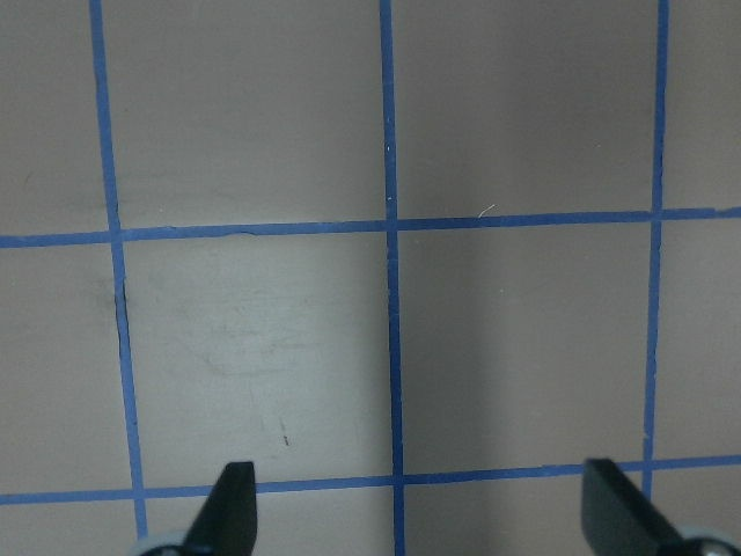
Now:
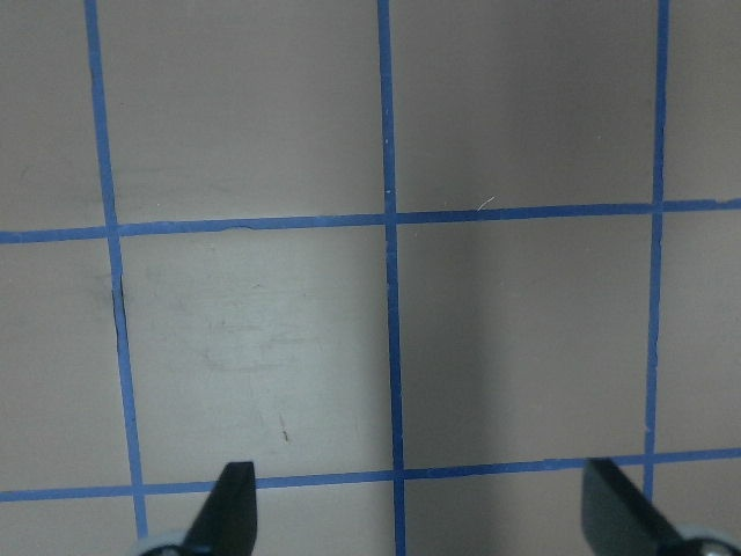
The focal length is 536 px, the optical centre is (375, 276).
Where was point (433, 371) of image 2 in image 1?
[433, 377]
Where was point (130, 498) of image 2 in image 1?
[130, 502]
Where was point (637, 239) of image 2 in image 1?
[636, 246]
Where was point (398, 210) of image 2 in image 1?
[399, 216]
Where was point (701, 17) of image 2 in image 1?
[700, 28]
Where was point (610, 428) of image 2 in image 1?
[609, 434]
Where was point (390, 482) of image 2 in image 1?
[390, 487]
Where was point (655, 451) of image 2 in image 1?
[654, 457]
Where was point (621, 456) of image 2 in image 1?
[620, 463]
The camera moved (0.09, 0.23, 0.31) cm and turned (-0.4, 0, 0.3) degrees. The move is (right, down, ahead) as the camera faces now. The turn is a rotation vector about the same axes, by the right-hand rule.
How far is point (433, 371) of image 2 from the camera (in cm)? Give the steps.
Match in image 1: (433, 377)
Lens distortion: small
Without the rotation = (433, 377) rotated by (0.4, 0, -0.3) degrees = (433, 373)
Parallax in y = 373 − 371 = 2 px, too small to triangulate
Depth ≈ 49.4 cm
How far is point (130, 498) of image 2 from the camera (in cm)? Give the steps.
Match in image 1: (130, 502)
Lens distortion: small
Without the rotation = (130, 502) rotated by (0.4, 0, -0.3) degrees = (132, 499)
Parallax in x = 132 − 130 = 2 px, too small to triangulate
Depth ≈ 49.6 cm
